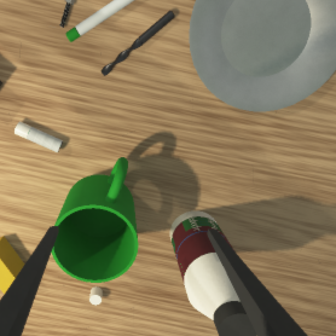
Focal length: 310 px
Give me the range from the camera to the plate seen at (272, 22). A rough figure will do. around 32 centimeters
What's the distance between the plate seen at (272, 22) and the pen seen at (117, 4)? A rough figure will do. around 15 centimeters
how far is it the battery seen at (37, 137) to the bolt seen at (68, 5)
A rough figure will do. around 13 centimeters
